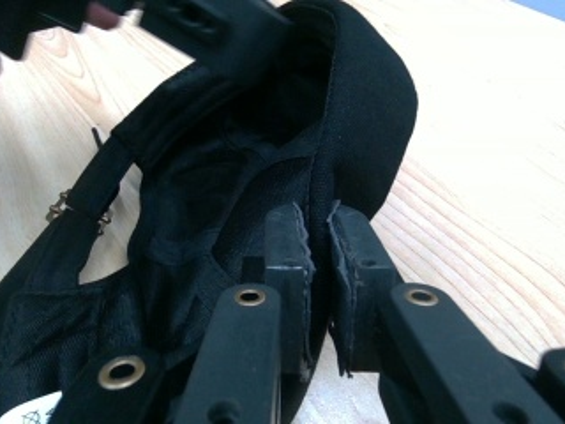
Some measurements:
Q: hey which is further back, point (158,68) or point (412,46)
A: Point (412,46).
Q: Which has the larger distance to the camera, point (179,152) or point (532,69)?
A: Point (532,69).
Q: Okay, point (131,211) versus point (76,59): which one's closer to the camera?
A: Point (131,211).
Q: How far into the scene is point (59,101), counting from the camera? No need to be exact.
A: 28 centimeters.
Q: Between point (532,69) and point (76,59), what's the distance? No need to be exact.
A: 40 centimeters.
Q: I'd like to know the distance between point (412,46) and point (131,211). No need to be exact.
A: 30 centimeters.
